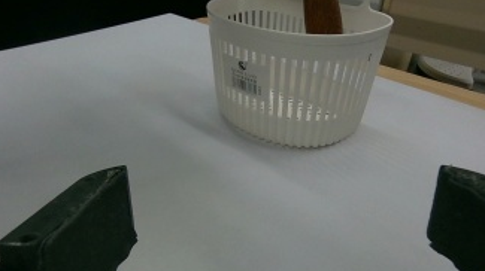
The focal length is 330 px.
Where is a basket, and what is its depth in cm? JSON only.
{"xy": [294, 76], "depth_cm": 24.2}
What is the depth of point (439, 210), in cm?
8.2
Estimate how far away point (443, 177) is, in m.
0.080
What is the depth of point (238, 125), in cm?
30.3
